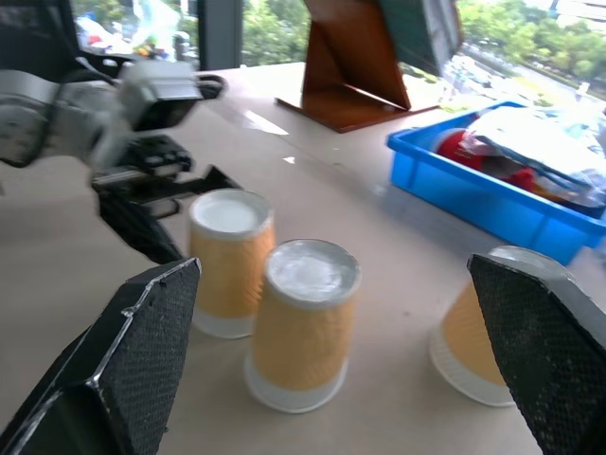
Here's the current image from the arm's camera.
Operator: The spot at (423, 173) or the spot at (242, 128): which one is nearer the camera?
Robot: spot at (423, 173)
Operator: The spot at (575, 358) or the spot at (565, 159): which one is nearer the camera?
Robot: spot at (575, 358)
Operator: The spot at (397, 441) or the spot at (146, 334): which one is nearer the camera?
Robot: spot at (146, 334)
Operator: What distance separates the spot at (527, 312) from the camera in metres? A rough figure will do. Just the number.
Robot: 0.08
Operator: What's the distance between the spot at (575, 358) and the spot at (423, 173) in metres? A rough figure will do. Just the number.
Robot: 0.40
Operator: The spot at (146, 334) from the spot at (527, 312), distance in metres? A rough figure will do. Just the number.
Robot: 0.08
